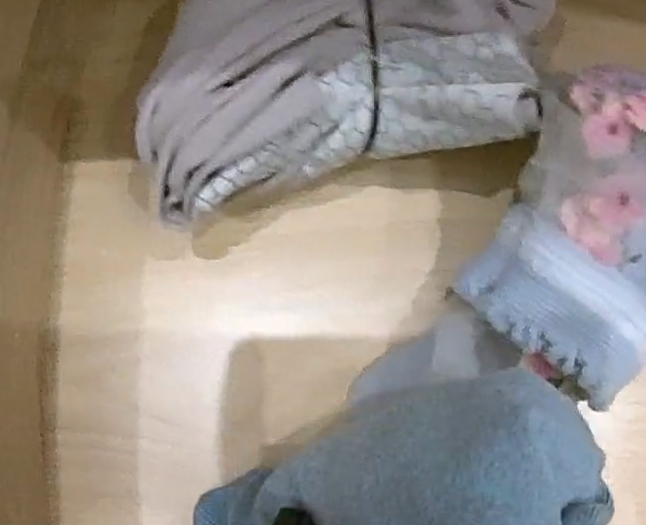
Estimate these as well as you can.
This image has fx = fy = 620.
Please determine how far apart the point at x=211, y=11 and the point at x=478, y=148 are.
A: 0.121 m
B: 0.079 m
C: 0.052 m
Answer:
B
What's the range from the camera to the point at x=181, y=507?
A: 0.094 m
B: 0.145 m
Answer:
B
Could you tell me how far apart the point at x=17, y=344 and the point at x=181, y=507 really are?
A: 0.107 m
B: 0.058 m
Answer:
B
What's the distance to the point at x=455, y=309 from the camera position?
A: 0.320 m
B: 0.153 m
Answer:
B
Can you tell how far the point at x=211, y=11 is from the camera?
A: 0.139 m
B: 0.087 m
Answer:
A
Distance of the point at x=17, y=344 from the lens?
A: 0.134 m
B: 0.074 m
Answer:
A
